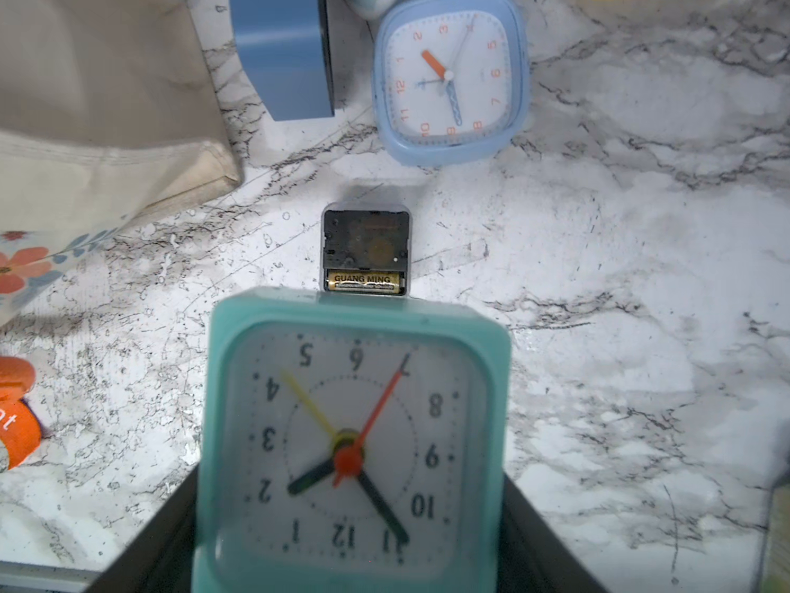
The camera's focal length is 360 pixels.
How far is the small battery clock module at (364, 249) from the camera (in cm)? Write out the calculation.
True span ≈ 5.9 cm
Opposite edges: (321, 247), (409, 253)
Span in the image = sqrt((409 - 321)^2 + (253 - 247)^2) = 88 px
Distance from the camera = focal length * true span / span in the image = 360 * 5.9 / 88 = 24.1 cm
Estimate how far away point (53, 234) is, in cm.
18.9
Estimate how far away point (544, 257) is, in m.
0.25
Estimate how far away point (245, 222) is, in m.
0.28
